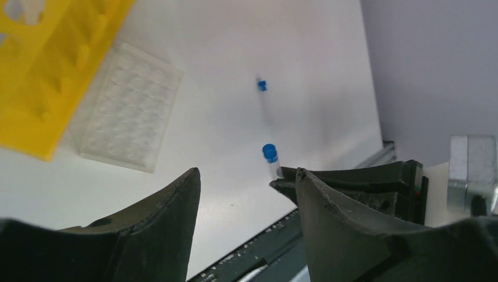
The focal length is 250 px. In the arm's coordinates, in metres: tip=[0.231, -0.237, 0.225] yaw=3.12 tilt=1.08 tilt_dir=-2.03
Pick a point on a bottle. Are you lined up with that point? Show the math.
Bottle: pixel (268, 148)
Where the gripper would land, going straight down: (143, 162)
Offset right in the picture ~ 0.067 m
Offset up in the picture ~ 0.015 m
Picture right, in the arm's axes = (cos(yaw), sin(yaw)) = (cos(3.12), sin(3.12)) = (-1.000, 0.022)
Picture up, in the arm's axes = (-sin(yaw), cos(yaw)) = (-0.022, -1.000)
Move = offset right * picture right + offset up * picture up = 0.067 * (-1.000, 0.022) + 0.015 * (-0.022, -1.000) = (-0.067, -0.014) m
Target = tip + move = (0.231, -0.237) + (-0.067, -0.014) = (0.164, -0.251) m
Length of the move = sqrt((-0.067)**2 + (-0.014)**2) = 0.068 m
Lined up (within 0.02 m)? 0.068 >= 0.02, so no
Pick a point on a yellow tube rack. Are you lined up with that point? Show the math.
Yellow tube rack: pixel (32, 53)
Where the gripper would land, going straight down: (143, 162)
Offset right in the picture ~ -0.105 m
Offset up in the picture ~ 0.087 m
Picture right, in the arm's axes = (cos(yaw), sin(yaw)) = (cos(3.12), sin(3.12)) = (-1.000, 0.022)
Picture up, in the arm's axes = (-sin(yaw), cos(yaw)) = (-0.022, -1.000)
Move = offset right * picture right + offset up * picture up = -0.105 * (-1.000, 0.022) + 0.087 * (-0.022, -1.000) = (0.103, -0.089) m
Target = tip + move = (0.231, -0.237) + (0.103, -0.089) = (0.334, -0.326) m
Length of the move = sqrt(0.103**2 + (-0.089)**2) = 0.136 m
Lined up (within 0.02 m)? 0.136 >= 0.02, so no
